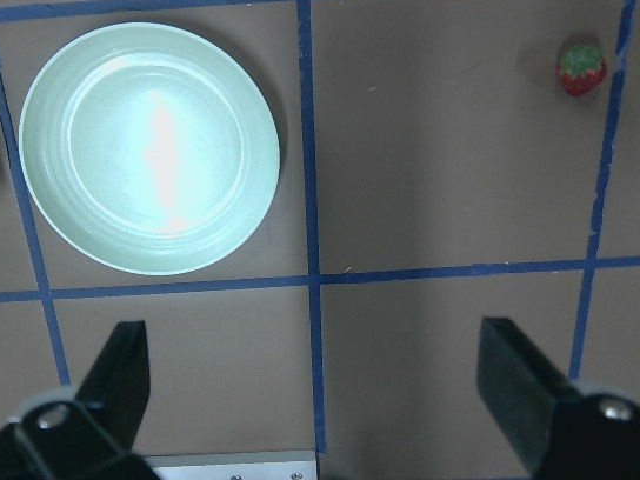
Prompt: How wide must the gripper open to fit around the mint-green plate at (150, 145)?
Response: 0.195 metres

